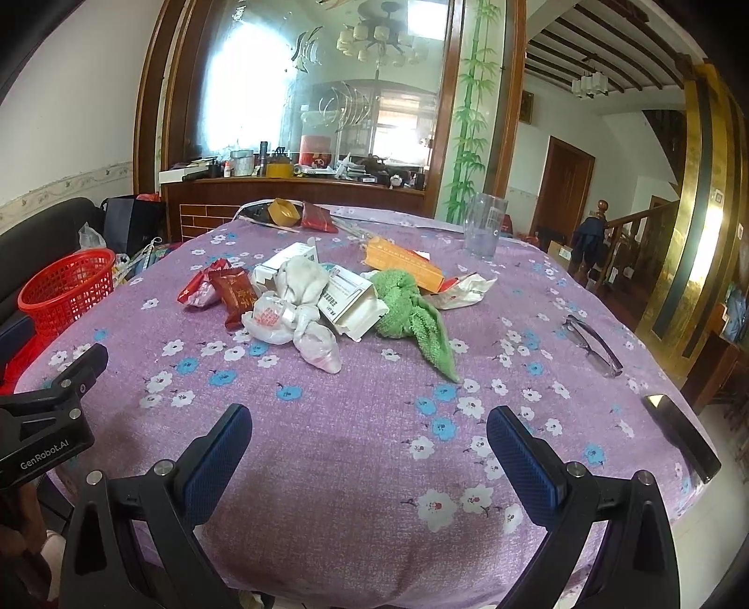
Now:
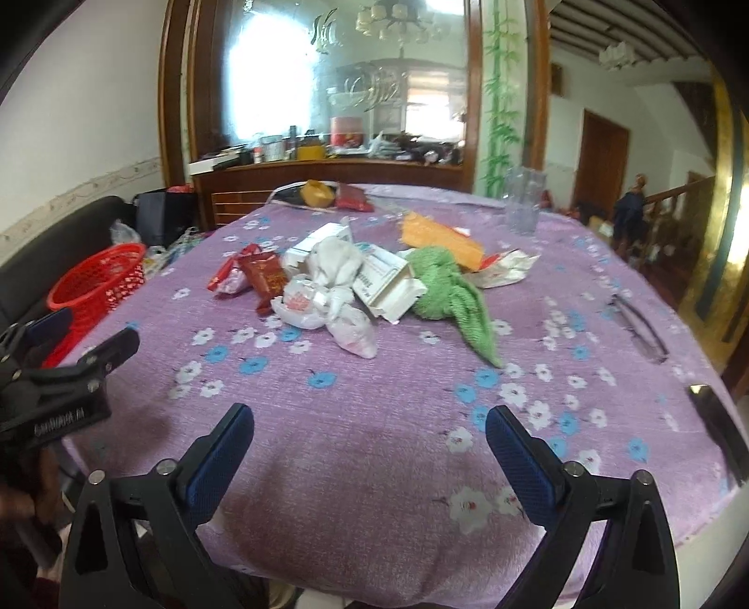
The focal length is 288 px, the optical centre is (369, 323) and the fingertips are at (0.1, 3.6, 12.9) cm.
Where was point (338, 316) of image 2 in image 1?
[305, 332]
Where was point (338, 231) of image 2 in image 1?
[304, 251]
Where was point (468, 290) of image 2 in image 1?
[427, 310]
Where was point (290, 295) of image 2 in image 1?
[260, 311]
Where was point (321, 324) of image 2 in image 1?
[288, 340]
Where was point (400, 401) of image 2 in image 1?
[364, 413]
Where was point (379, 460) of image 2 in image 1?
[348, 466]
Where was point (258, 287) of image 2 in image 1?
[228, 302]
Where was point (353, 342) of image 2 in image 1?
[320, 357]
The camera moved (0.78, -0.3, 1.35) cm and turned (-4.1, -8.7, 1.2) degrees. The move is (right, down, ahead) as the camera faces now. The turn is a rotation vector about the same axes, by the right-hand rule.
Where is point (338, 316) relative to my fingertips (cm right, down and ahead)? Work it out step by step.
Same point in image 1: (305, 332)
Lens distortion: too large to triangulate
Estimated depth ≈ 23.3 cm
Right of the camera = (x - centre x) * depth / focal length = (338 - 369) * 23.3 / 288 = -2.5 cm
Down from the camera = (y - centre y) * depth / focal length = (316 - 323) * 23.3 / 288 = -0.6 cm
Offset = (right, down, depth) - fingertips = (-2.5, -0.6, 23.3) - (0.1, 3.6, 12.9) = (-2.6, -4.2, 10.4) cm
Between the fingers? no
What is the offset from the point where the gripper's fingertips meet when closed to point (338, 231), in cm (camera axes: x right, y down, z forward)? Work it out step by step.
Same point in image 1: (304, 251)
Lens distortion: small
Without the rotation = (304, 251) rotated by (4.1, 8.7, -1.2) degrees = (346, 231)
Shift in x = 346 - 338 = 8 px, too small to triangulate
Estimated depth ≈ 32.6 cm
Right of the camera ≈ -3.7 cm
Down from the camera ≈ -10.9 cm
Offset = (right, down, depth) - fingertips = (-3.7, -10.9, 32.6) - (0.1, 3.6, 12.9) = (-3.8, -14.5, 19.7) cm
Between the fingers? no
